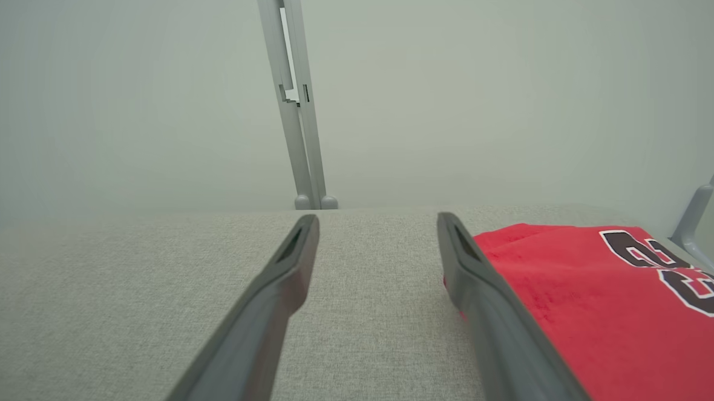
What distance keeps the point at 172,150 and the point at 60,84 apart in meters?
0.28

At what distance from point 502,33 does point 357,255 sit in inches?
20.33

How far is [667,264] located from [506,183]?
0.49 m

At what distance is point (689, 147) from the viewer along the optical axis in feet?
2.03

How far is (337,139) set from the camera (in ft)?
2.21

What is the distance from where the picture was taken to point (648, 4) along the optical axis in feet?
1.64

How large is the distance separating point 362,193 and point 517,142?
1.224ft

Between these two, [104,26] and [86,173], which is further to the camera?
[86,173]

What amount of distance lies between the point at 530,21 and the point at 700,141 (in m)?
0.51

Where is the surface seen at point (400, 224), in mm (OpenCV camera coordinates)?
(58, 32, 392)

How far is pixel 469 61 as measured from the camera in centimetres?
57.5

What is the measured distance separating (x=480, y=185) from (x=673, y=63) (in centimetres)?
44.6

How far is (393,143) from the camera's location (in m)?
0.67

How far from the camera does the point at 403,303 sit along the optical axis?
267mm

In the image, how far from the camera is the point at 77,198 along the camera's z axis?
816mm

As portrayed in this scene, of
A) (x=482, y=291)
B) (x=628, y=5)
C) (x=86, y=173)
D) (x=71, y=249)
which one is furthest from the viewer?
(x=86, y=173)

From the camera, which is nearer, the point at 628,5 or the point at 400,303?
the point at 400,303

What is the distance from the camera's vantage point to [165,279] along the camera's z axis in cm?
31.6

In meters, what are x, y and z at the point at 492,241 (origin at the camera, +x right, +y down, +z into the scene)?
(0.116, 0.035, 0.252)

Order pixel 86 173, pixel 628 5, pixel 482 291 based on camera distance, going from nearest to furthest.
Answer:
1. pixel 482 291
2. pixel 628 5
3. pixel 86 173

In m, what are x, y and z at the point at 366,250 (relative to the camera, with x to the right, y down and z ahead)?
(0.012, 0.056, 0.340)

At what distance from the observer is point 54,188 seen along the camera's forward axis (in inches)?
31.73

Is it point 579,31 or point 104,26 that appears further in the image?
point 104,26
